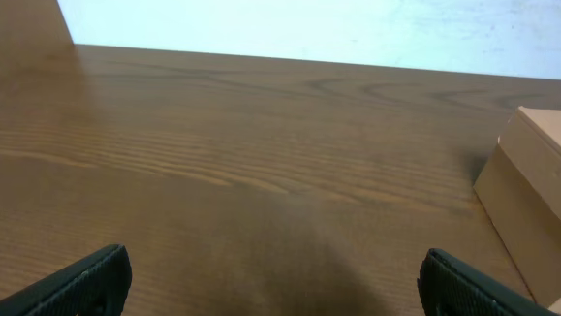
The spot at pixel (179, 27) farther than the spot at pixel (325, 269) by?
13.3 inches
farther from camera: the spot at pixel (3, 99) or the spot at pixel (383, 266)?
the spot at pixel (3, 99)
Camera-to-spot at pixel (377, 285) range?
10.0 inches
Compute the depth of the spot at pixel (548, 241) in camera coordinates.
9.3 inches
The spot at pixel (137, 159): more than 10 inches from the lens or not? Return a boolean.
true
